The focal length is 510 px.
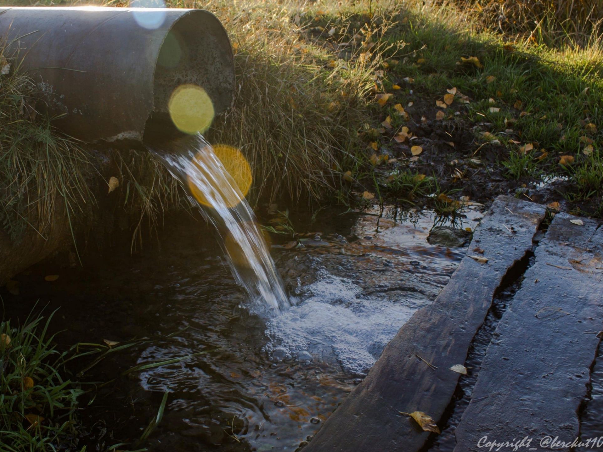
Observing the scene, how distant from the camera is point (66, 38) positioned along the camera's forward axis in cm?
244

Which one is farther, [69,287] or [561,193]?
[561,193]

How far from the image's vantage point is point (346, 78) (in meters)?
4.20

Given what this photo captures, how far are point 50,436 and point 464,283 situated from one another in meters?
1.85

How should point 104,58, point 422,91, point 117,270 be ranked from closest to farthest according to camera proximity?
point 104,58 → point 117,270 → point 422,91

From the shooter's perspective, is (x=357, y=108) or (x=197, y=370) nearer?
(x=197, y=370)

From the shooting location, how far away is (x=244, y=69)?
3352 mm

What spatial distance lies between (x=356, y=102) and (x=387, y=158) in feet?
1.66

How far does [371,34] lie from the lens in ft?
14.5

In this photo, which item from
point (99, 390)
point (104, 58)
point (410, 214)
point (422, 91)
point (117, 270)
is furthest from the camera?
point (422, 91)

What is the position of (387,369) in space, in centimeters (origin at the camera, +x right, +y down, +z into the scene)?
(32, 54, 190)

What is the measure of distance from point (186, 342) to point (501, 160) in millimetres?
2897

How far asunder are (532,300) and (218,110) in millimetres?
1973

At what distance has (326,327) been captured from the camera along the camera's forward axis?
2.30 metres

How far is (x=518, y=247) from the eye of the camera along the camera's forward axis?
280cm

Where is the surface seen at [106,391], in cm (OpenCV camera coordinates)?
(-74, 63, 193)

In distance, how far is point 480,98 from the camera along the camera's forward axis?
4.80 metres

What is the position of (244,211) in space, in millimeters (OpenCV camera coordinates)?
(-331, -84, 2932)

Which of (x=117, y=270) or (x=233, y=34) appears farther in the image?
(x=233, y=34)

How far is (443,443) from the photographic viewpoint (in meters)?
1.63

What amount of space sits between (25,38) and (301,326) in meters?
1.99

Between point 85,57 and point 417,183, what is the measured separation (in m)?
2.30

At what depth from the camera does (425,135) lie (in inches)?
171
